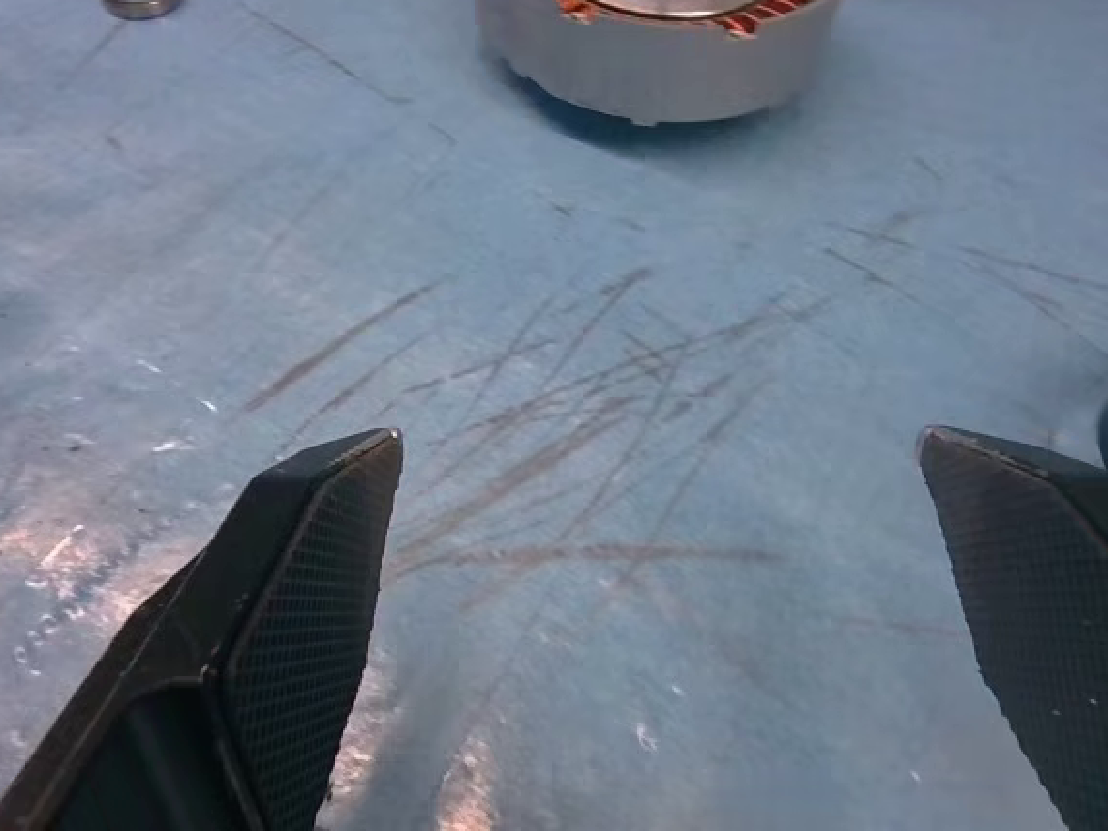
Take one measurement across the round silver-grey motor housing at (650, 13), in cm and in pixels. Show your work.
True span ≈ 8.6 cm
Endpoints: (479, 13), (833, 13)
Span in the image = 833 − 479 = 354 px
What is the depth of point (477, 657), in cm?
12.1
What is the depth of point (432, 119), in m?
0.195
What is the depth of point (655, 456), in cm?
14.4
